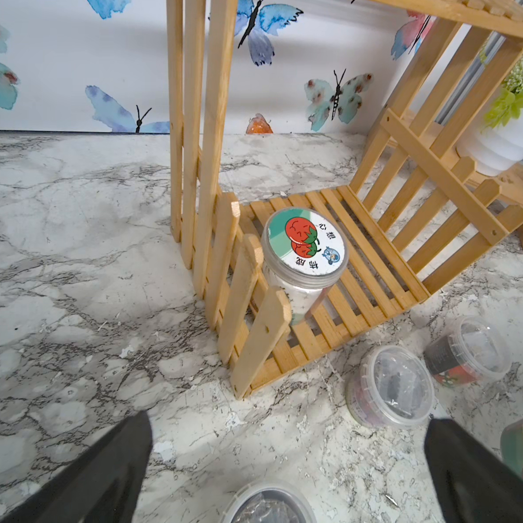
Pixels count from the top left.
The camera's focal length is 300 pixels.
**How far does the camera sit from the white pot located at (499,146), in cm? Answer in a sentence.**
The range from the camera to the white pot located at (499,146) is 48.1 cm.

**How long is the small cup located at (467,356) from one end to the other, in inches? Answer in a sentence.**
Based on the photo, the length of the small cup located at (467,356) is estimated at 3.3 in.

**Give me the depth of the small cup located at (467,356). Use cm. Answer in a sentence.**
The estimated depth of the small cup located at (467,356) from the camera is 31.4 cm.

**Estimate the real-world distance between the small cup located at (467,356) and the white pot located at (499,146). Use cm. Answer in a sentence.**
Measured in 3D, the distance from the small cup located at (467,356) to the white pot located at (499,146) is 35.2 cm.

